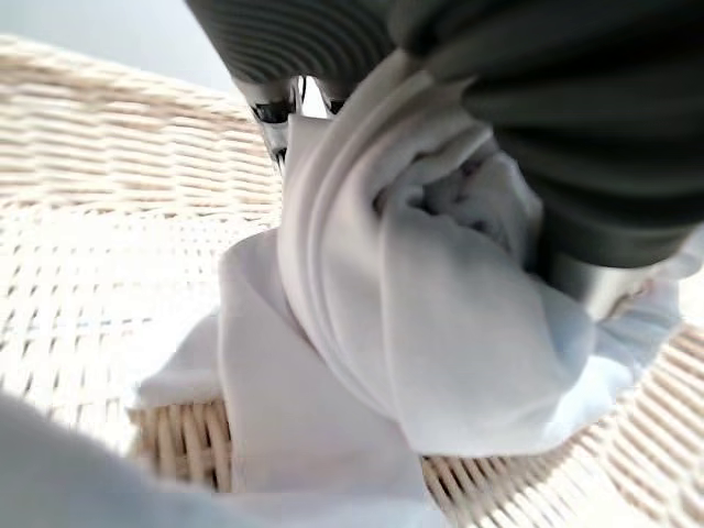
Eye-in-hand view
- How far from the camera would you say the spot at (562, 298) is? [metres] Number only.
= 0.072
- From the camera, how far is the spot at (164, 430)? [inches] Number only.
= 4.2
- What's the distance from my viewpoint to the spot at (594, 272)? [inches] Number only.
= 2.6
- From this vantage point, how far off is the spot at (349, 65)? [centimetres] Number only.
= 7.4
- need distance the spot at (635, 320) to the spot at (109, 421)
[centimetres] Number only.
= 17.0
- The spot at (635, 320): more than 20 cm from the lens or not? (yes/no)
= no
